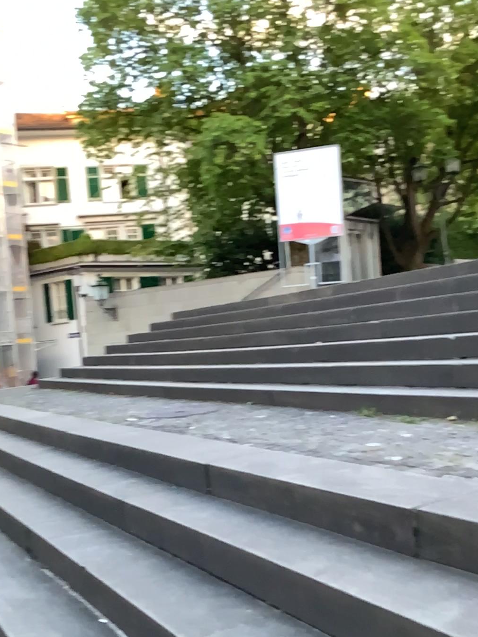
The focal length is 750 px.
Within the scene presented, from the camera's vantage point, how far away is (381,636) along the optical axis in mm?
1806

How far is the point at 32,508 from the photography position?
4170 millimetres

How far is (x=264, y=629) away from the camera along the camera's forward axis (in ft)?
6.85

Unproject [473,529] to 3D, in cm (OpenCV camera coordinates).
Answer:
(62, 56, 196)

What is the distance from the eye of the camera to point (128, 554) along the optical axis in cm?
299

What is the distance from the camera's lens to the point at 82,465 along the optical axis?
440cm

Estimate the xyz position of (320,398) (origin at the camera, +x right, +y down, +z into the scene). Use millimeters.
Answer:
(540, 533, 4931)

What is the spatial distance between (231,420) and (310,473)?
1.87 m

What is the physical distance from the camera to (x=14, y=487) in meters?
4.78

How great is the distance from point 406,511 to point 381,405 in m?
2.39

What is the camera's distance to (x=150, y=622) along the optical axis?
7.62ft

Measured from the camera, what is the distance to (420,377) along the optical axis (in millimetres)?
4726

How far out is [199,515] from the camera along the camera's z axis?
301cm

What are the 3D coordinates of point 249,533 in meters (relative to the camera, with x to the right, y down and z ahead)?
(0.04, 0.77, 2.65)
